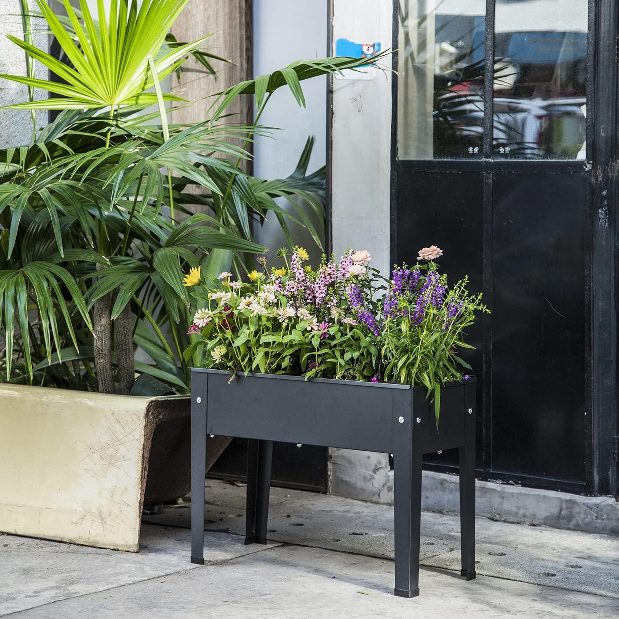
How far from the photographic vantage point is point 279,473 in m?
8.01

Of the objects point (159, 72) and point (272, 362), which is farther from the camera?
point (159, 72)

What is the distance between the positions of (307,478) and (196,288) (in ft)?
6.50

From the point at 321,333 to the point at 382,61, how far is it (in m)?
2.45

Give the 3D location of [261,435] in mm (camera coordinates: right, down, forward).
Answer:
(-152, 397, 5507)

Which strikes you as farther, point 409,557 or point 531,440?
point 531,440

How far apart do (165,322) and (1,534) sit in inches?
78.7

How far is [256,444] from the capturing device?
6.28 m

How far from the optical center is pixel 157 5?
6.02 metres

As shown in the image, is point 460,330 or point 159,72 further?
point 159,72

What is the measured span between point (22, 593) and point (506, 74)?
2.87 metres

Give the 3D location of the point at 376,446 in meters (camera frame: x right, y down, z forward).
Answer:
(0.20, 0.41, 5.16)

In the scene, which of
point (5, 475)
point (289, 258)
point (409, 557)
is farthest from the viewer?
point (289, 258)

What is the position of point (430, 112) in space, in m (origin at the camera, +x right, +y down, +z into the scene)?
(0.50, -0.81, 7.18)

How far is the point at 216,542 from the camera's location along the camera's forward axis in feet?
20.9

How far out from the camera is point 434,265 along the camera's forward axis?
5361mm

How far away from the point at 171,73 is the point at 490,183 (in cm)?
230

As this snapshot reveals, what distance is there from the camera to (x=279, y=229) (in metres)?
8.20

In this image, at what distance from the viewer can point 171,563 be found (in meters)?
5.90

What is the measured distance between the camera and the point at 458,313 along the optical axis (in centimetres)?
525

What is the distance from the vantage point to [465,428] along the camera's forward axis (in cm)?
548

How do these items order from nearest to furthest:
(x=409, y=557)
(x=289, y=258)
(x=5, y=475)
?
(x=409, y=557), (x=5, y=475), (x=289, y=258)

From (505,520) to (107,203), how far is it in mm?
2045
